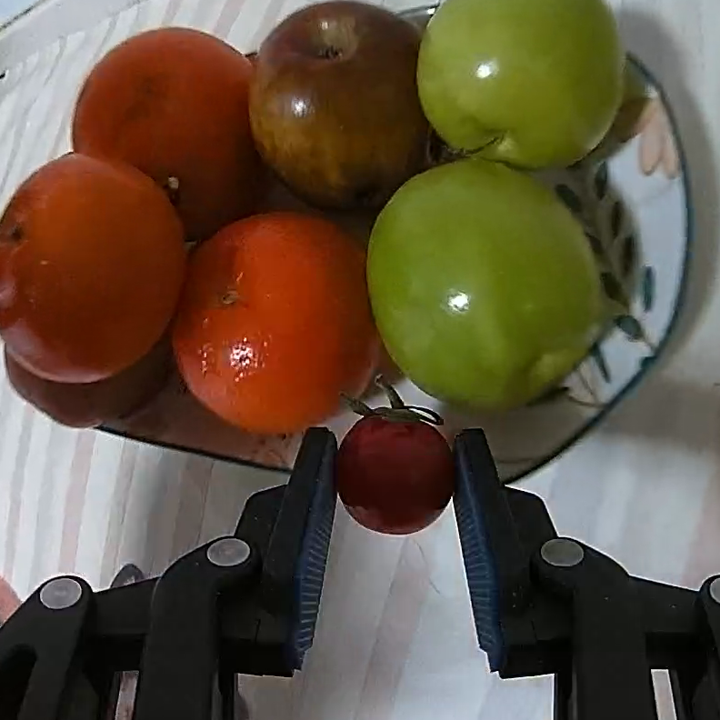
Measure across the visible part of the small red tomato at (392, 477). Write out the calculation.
Actual size ≈ 2.7 cm
Endpoints: (371, 528), (422, 408)
Size in pixels = √((422 − 371)² + (528 − 408)²) = 130 px
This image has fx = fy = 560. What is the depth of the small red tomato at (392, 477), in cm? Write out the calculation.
Depth = focal length × actual size ÷ size in pixels = 560 × 2.7 ÷ 130 = 11.6 cm
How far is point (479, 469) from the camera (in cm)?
10.0
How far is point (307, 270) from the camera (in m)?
0.138
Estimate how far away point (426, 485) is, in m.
0.107
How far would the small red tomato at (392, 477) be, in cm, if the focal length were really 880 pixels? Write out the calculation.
Depth = focal length × actual size ÷ size in pixels = 880 × 2.7 ÷ 130 = 18.3 cm
